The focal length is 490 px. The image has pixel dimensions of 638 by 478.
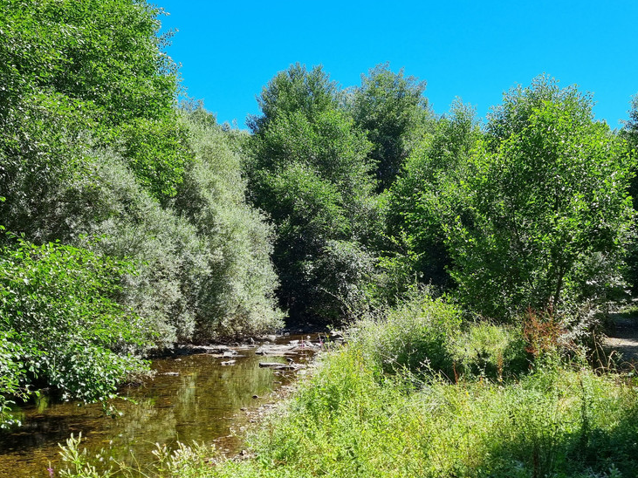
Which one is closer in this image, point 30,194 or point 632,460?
point 632,460

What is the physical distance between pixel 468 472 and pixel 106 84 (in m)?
17.5

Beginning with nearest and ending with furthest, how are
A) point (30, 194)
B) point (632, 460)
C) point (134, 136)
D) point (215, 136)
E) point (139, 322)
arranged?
point (632, 460)
point (139, 322)
point (30, 194)
point (134, 136)
point (215, 136)

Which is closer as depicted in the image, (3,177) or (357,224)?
(3,177)

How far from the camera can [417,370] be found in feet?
37.0

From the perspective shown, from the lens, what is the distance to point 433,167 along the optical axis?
104ft

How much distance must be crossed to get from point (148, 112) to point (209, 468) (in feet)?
53.9

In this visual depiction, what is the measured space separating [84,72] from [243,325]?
1337 centimetres

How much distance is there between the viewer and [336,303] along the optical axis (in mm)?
31132

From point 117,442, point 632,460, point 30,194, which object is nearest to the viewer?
point 632,460

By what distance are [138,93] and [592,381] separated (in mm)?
17781

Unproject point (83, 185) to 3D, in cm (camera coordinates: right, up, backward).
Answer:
(-675, 152, -1505)

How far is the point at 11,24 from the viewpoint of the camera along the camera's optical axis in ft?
35.4

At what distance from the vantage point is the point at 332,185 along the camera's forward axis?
35457 mm

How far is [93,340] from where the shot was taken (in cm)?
1170

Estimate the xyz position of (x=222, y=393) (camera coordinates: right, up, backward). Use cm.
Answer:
(-279, -456, -1443)

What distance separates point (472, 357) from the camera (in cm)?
1197

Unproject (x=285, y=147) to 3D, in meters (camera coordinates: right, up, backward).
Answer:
(-2.39, 6.94, -38.31)

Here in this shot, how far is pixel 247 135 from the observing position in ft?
155

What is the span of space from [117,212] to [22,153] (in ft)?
15.0

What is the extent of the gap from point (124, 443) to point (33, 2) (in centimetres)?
1045

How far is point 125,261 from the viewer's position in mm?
11903
